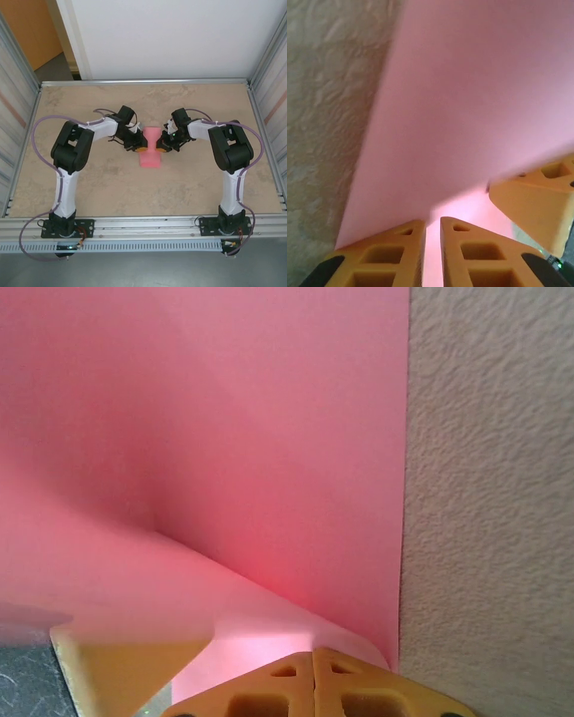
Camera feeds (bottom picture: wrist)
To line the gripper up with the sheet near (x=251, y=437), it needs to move 0.5 in to the left.
